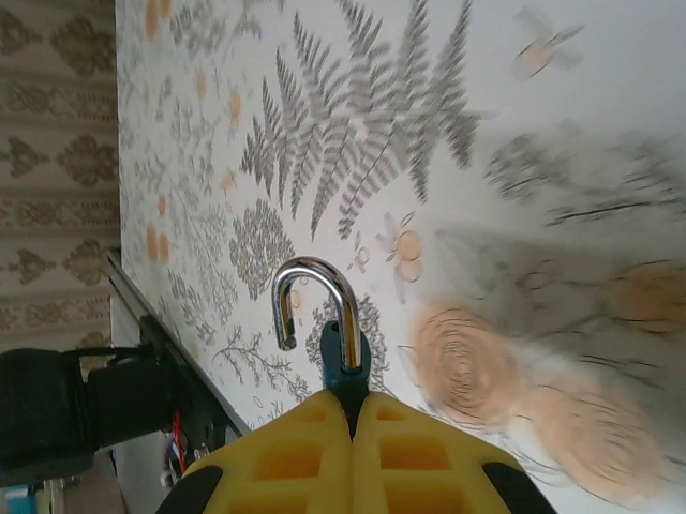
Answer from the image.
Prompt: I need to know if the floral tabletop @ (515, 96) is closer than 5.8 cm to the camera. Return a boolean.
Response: false

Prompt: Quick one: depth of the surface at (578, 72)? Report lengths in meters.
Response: The surface at (578, 72) sits about 0.099 m away.

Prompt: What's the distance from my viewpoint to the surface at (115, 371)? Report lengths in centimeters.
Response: The surface at (115, 371) sits about 32.9 cm away.

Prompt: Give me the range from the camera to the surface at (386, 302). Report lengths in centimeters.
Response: I'd estimate 15.6 cm.

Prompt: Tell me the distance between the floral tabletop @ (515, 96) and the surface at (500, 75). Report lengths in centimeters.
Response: Estimated: 0.8 cm.

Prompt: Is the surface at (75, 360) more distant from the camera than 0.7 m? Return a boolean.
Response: false

